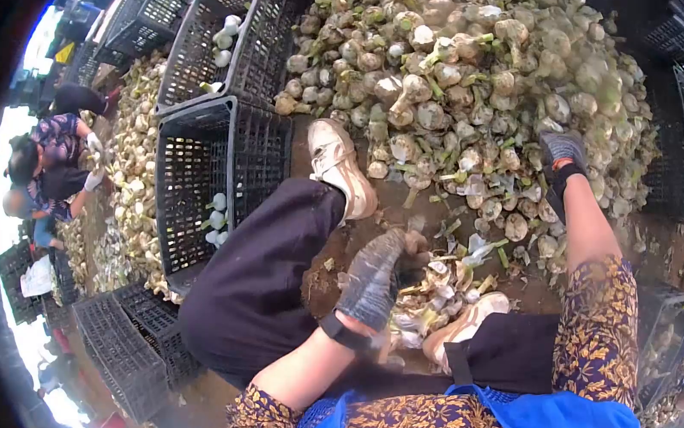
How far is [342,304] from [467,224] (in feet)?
1.334

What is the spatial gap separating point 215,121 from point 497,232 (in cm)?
74.1

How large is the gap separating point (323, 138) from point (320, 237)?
0.718 ft

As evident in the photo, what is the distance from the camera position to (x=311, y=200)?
0.466 m

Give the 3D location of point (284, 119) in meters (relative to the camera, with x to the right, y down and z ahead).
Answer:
(-0.150, -0.237, 0.628)

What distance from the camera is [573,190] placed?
24.1 cm

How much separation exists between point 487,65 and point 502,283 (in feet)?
1.664

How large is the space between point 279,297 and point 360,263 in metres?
0.132

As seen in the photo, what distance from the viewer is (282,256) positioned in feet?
1.232

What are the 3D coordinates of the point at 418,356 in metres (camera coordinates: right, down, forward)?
(0.200, 0.394, 0.631)

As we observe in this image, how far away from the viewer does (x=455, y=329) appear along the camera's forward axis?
1.682 ft

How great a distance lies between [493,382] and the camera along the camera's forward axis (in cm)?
29.2

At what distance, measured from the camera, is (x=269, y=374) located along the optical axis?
0.272m

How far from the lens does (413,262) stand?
32.2cm

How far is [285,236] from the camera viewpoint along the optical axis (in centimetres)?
39.4

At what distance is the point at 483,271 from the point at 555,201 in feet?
0.997

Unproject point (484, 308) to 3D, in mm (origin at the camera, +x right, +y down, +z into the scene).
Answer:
(318, 214, 508)

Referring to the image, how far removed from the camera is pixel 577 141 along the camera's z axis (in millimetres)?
275
